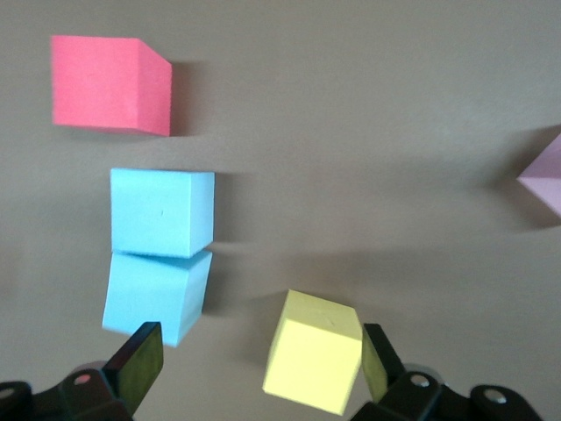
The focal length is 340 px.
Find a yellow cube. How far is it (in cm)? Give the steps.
Position in the image: (314, 354)
Edges: (300, 403), (332, 301)
Apparent span = sqrt((332 - 300)^2 + (403 - 301)^2) = 107 px
Actual span ≈ 8.3 cm
Depth = focal length * actual span / apparent span = 340 * 8.3 / 107 = 26.4 cm
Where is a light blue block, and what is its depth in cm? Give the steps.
Position in the image: (162, 210)
Edges: (111, 210), (213, 216)
Apparent span = sqrt((213 - 111)^2 + (216 - 210)^2) = 102 px
Actual span ≈ 7.7 cm
Depth = focal length * actual span / apparent span = 340 * 7.7 / 102 = 25.7 cm
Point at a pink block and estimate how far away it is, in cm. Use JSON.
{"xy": [111, 82], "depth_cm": 23.2}
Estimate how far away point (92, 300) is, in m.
0.320
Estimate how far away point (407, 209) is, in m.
0.290
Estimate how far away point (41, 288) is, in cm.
32.2
